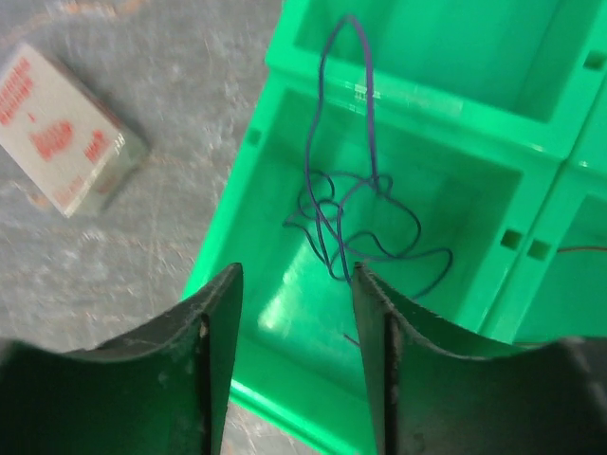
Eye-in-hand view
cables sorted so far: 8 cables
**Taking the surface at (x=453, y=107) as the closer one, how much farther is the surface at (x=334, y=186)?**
approximately 9.4 cm

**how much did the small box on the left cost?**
can't tell from a photo

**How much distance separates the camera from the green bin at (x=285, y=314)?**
approximately 23.8 cm

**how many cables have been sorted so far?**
8 cables have been sorted so far.

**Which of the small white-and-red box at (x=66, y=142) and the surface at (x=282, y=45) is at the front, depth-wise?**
the surface at (x=282, y=45)

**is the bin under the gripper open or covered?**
open at the top

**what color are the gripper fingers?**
The gripper fingers are black.

